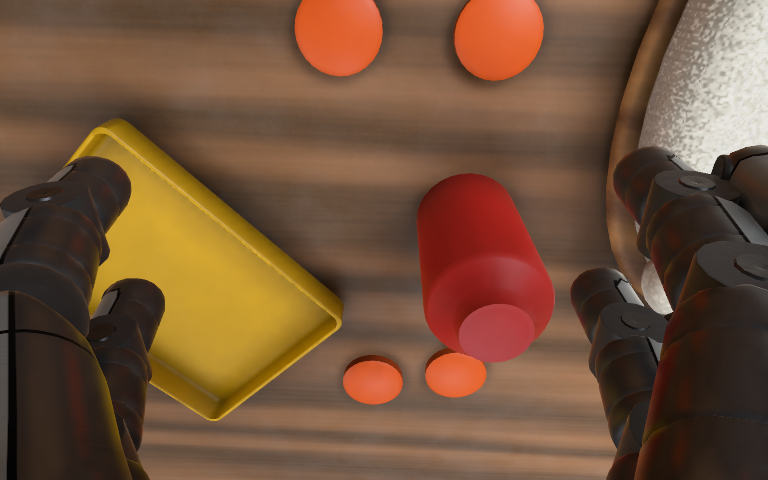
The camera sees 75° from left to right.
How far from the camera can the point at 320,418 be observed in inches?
15.58

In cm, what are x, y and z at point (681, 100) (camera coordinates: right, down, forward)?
(13.7, -6.4, 23.1)

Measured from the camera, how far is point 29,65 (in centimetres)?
26.7

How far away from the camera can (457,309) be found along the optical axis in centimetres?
21.7

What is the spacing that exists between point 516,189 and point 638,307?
0.580 ft

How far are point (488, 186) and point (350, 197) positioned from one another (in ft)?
0.268

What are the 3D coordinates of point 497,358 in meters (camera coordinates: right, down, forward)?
(0.050, 0.052, 0.219)

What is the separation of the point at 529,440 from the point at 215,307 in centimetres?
26.7

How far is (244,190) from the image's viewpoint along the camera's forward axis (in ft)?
0.986

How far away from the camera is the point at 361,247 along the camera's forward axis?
0.318m

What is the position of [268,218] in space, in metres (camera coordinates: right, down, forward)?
(-0.071, -0.013, 0.309)

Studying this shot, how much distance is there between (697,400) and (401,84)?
0.238 meters

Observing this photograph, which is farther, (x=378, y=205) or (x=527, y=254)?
(x=378, y=205)

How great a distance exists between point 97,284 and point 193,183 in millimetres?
111

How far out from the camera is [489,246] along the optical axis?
218 mm

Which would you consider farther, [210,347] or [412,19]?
[210,347]

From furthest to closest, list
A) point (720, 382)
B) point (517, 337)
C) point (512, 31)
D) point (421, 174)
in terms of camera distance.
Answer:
point (421, 174) → point (512, 31) → point (517, 337) → point (720, 382)

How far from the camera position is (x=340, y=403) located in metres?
0.387

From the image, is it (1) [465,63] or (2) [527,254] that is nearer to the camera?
(2) [527,254]

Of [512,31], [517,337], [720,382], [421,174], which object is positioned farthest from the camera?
[421,174]

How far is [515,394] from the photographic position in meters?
0.379

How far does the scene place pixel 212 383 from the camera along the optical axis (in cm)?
37.5

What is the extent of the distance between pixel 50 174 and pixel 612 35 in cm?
32.4
